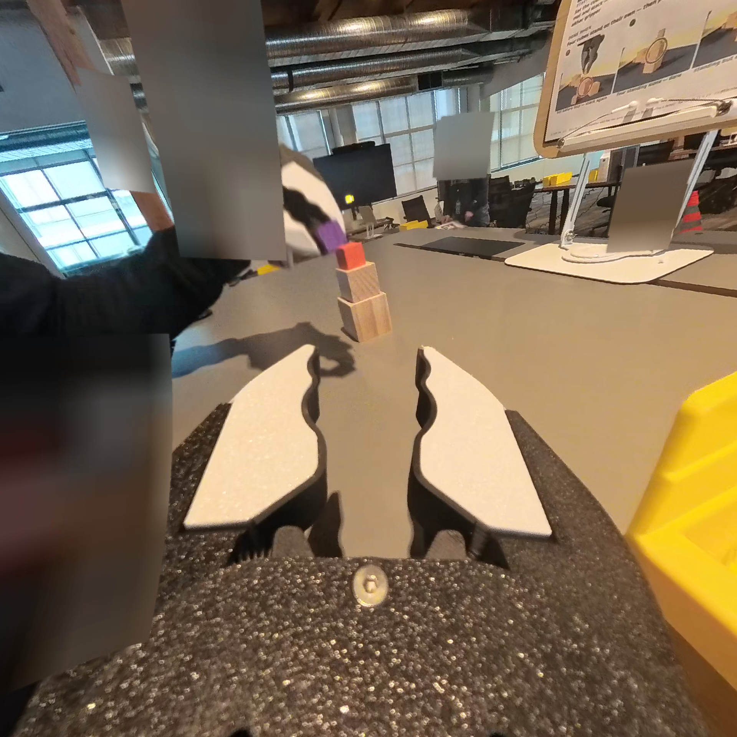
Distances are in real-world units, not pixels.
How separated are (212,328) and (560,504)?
0.63 m

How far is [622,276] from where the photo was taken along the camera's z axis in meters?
0.40

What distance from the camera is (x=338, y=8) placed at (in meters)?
3.85

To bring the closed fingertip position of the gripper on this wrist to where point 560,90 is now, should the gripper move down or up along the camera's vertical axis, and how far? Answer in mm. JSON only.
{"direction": "up", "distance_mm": 428}

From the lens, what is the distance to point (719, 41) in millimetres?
334

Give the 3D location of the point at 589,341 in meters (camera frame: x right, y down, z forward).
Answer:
(0.214, -0.027, 0.299)

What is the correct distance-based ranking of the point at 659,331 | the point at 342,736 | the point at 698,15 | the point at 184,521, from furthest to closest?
the point at 698,15, the point at 659,331, the point at 184,521, the point at 342,736

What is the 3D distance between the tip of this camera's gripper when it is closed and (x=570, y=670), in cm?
11.7

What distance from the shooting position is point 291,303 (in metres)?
0.62

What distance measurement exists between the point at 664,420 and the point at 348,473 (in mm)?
217

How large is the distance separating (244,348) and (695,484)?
1.568 feet

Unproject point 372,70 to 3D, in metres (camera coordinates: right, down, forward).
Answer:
(0.056, -4.611, 4.790)

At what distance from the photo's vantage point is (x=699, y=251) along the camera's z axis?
41.6 cm

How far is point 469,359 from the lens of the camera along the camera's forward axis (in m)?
0.32

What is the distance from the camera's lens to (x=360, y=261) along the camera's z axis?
0.37 m

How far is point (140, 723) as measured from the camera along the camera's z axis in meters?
0.04

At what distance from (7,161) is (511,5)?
281.70 inches

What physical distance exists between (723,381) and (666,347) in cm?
23.1

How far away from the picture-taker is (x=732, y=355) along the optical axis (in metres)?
0.24

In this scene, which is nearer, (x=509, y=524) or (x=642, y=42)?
(x=509, y=524)

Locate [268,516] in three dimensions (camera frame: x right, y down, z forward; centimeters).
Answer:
(-2.0, 3.0, 6.4)

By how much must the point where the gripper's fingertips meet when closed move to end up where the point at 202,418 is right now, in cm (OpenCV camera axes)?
(-17.6, 6.3, 18.6)

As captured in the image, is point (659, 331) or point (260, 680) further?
point (659, 331)

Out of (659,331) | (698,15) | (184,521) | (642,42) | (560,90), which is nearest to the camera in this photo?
(184,521)

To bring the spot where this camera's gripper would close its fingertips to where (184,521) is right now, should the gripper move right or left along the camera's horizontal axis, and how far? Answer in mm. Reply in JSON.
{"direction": "left", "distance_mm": 36}

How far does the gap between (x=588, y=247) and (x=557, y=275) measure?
110 mm
